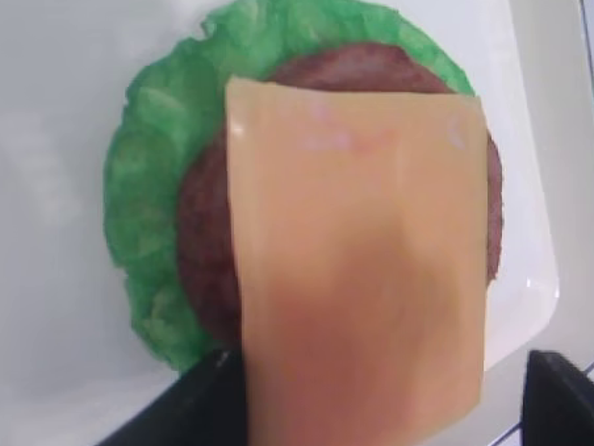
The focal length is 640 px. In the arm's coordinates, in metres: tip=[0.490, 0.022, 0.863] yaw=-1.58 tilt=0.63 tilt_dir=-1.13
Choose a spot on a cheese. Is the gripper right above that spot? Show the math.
Cheese: at (359, 188)
Going straight down, the gripper lands at: (347, 354)
Offset right in the picture ≈ 0.005 m
Offset up in the picture ≈ 0.034 m
Picture right, in the arm's axes = (cos(yaw), sin(yaw)) = (cos(-1.58), sin(-1.58)) = (-0.009, -1.000)
Picture up, in the arm's axes = (-sin(yaw), cos(yaw)) = (1.000, -0.009)
Move = offset right × picture right + offset up × picture up = 0.005 × (-0.009, -1.000) + 0.034 × (1.000, -0.009) = (0.034, -0.005) m
Goal = tip + move = (0.490, 0.022) + (0.034, -0.005) = (0.524, 0.017) m
Length of the move = √(0.034² + (-0.005)²) = 0.034 m
Lined up (within 0.02 m)? 0.034 ≥ 0.02, so no
